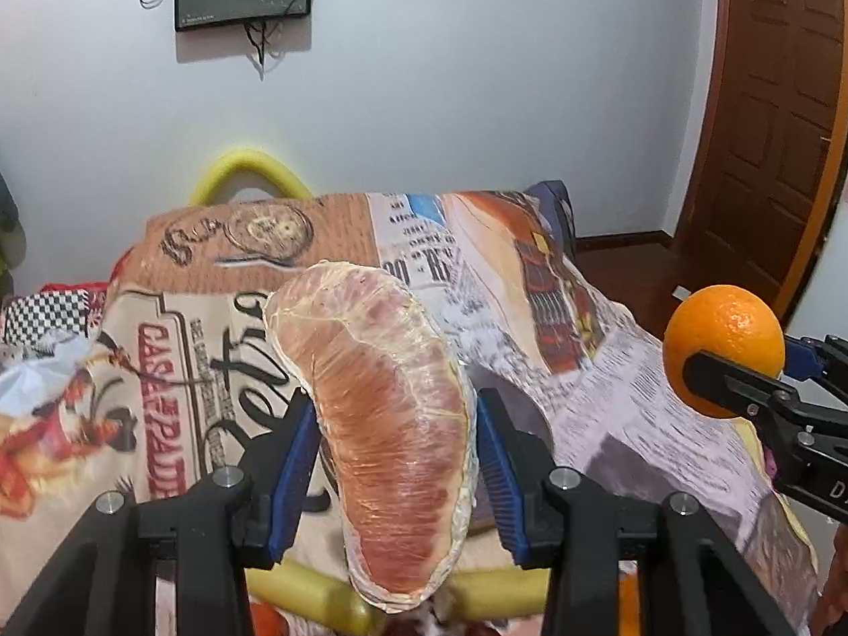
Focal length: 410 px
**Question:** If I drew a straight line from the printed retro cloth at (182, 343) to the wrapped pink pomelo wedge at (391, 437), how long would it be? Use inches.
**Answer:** 14.5

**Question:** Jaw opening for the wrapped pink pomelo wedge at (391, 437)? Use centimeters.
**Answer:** 4.5

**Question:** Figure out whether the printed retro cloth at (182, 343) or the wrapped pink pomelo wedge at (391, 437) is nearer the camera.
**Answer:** wrapped pink pomelo wedge

